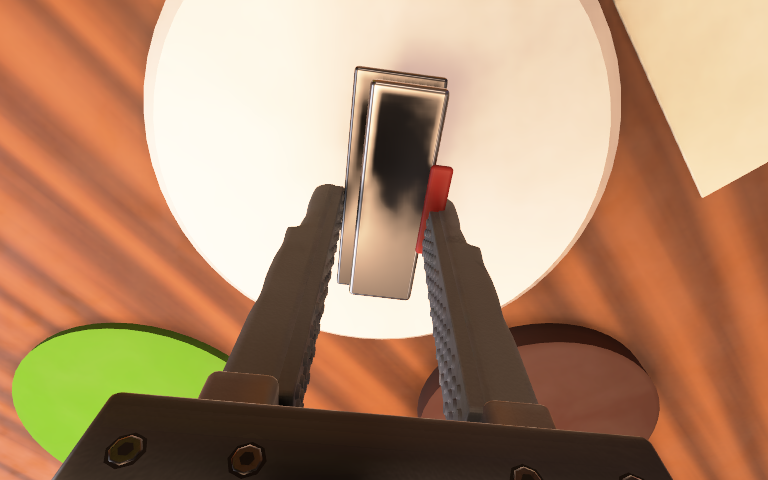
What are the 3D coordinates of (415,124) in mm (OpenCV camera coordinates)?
(10, -38, 138)

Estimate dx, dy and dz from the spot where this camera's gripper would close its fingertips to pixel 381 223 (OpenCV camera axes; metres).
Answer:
(-0.001, 0.006, -0.011)

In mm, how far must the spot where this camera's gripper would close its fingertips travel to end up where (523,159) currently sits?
84

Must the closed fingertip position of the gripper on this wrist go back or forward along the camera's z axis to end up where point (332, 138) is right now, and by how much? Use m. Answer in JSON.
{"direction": "forward", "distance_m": 0.035}

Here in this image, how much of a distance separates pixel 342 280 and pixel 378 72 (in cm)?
8.6

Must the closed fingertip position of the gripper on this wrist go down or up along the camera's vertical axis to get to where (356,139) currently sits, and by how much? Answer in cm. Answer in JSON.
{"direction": "up", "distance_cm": 2.4}

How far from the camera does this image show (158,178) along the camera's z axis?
22.0 centimetres

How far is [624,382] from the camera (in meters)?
0.275

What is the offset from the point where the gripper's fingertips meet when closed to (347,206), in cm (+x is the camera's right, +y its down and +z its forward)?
(-1.4, -0.1, -0.4)

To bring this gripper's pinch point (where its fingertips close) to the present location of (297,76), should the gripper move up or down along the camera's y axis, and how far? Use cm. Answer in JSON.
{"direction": "up", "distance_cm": 6.2}

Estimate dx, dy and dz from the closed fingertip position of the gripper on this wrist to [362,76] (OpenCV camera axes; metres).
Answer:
(-0.007, -0.043, -0.028)

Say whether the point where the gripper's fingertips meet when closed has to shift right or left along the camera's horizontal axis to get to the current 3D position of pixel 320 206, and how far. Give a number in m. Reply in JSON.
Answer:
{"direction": "left", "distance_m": 0.021}

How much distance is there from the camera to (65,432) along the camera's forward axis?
32.5 cm

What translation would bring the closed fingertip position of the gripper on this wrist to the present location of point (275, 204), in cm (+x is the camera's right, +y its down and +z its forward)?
(-5.7, -0.7, 5.2)

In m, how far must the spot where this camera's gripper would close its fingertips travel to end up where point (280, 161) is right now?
0.071

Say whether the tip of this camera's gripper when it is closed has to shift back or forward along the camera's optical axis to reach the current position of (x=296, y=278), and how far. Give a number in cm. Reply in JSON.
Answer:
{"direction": "back", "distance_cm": 6.3}

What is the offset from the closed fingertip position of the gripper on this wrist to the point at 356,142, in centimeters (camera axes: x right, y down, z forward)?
(-1.0, -2.3, -1.7)

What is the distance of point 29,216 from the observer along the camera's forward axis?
241mm
